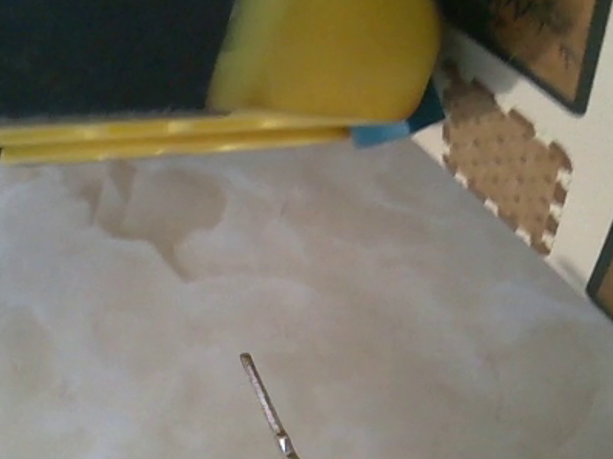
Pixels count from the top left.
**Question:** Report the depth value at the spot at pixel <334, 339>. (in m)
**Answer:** about 0.138 metres

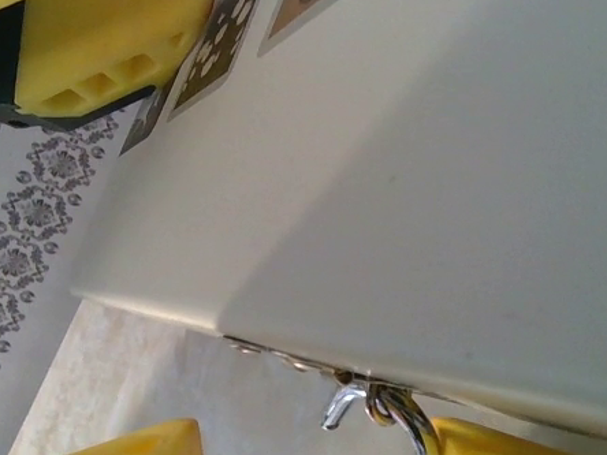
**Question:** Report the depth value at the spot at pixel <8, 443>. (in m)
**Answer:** about 0.594 metres

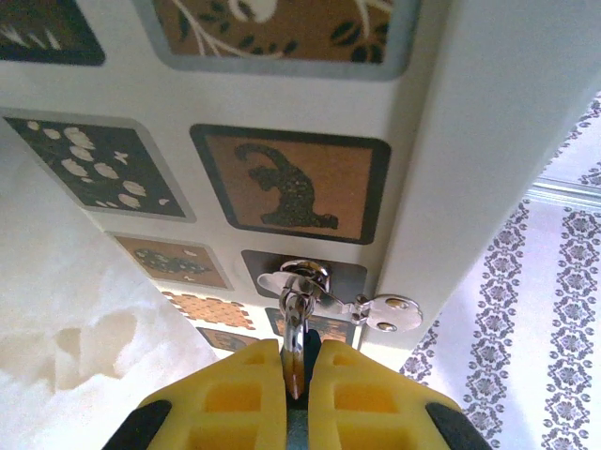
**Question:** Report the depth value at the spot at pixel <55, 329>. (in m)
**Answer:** about 0.109 metres

